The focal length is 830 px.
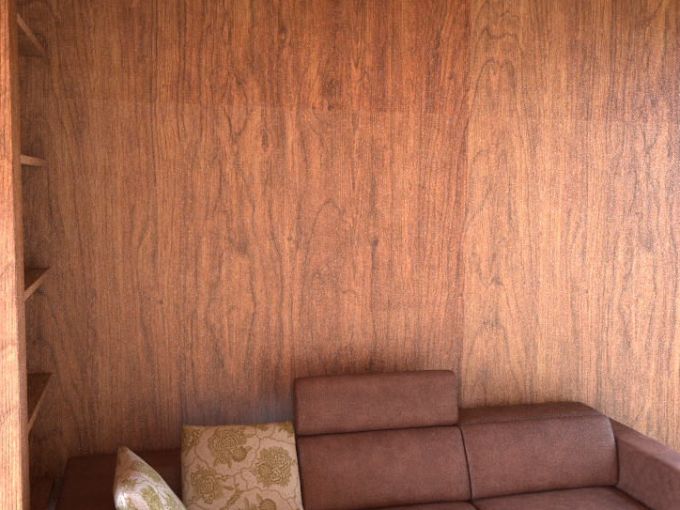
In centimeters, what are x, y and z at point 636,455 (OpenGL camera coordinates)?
(114, -77, -314)

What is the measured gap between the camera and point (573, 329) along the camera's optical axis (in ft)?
11.6

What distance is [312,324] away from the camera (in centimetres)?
327

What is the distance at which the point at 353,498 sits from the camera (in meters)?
2.96

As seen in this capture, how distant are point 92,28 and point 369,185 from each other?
1147mm

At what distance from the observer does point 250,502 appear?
2837 mm

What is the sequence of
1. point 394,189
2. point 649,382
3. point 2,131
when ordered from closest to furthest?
1. point 2,131
2. point 394,189
3. point 649,382

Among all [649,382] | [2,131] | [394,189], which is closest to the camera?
[2,131]

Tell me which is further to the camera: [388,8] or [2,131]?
[388,8]

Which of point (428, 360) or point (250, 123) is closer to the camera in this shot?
point (250, 123)

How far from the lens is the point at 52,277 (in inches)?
119

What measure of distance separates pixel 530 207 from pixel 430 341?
698 mm

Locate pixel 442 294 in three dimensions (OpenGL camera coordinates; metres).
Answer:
(0.42, -0.16, -3.38)

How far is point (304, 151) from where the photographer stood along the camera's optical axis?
3.20m

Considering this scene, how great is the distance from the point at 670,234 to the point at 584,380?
753 millimetres

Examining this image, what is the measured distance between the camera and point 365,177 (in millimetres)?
3266

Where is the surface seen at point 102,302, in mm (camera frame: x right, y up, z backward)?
(-858, -174, -3081)

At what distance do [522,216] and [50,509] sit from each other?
2.14 metres

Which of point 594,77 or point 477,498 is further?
point 594,77

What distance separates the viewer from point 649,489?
9.91 feet

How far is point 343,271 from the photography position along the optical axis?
3276 millimetres

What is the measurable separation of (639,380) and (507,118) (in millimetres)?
1315

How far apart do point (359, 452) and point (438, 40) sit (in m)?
1.62
